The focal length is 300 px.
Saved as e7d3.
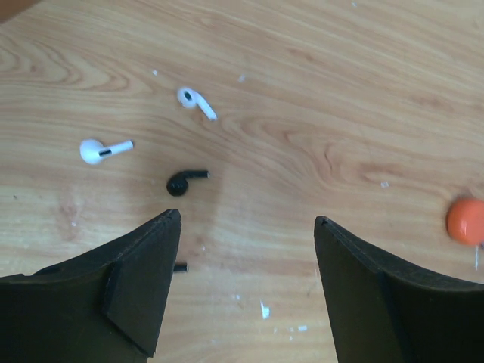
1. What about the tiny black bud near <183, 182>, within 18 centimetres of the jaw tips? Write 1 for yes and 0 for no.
1
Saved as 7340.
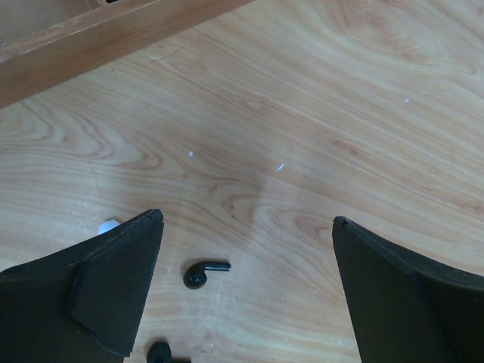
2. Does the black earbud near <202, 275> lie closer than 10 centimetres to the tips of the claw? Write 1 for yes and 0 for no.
1
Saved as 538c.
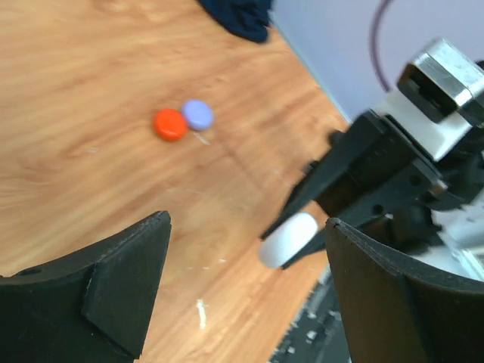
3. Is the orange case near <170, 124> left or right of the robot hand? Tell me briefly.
Left for the orange case near <170, 124>.
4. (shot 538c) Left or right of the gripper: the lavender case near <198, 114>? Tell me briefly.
My answer: left.
